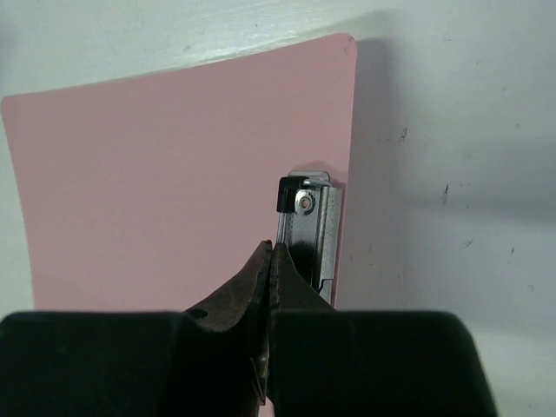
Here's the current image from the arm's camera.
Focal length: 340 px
Input: fingertips to the metal clip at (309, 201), forward component along the gripper's axis only? I need it in m. Return JSON.
Output: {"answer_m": 0.014}
Input: left or right to line up w/ the metal clip? Return JSON.
Output: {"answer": "right"}
